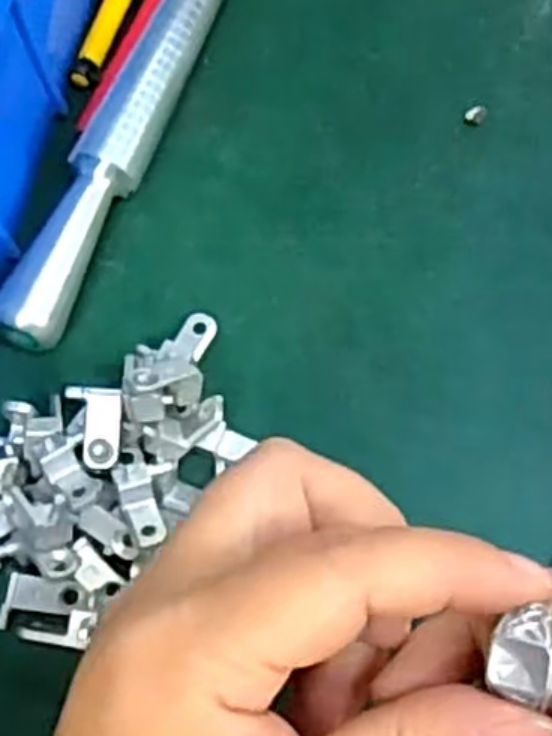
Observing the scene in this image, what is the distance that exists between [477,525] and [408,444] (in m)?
0.031

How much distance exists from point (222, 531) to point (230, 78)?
20.0 centimetres

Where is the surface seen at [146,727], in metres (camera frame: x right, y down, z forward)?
(-0.022, 0.062, 0.174)

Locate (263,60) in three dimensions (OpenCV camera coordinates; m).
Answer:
(-0.004, -0.108, 0.353)

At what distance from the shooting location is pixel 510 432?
0.302 meters

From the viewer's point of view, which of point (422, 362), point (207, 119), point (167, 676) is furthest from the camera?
point (207, 119)

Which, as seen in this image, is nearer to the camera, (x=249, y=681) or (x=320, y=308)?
(x=249, y=681)

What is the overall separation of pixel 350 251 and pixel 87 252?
8.4 cm

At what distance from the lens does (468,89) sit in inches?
13.63

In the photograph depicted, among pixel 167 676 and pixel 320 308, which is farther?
pixel 320 308

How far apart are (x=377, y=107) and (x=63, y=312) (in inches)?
5.04

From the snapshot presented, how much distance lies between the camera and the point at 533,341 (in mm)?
313

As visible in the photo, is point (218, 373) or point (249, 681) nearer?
point (249, 681)

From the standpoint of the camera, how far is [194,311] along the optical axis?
1.052 feet

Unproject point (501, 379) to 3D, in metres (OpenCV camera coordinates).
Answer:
(0.069, 0.004, 0.308)

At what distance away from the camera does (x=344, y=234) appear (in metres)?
0.327

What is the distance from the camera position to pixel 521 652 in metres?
0.187

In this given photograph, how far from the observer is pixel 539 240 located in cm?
32.5

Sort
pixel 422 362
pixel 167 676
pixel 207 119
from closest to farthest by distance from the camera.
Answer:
pixel 167 676 < pixel 422 362 < pixel 207 119

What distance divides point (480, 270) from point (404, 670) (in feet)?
0.512

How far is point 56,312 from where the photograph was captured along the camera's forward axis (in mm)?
308

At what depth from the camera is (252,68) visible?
35.2 cm

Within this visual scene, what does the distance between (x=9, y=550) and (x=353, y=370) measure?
115mm
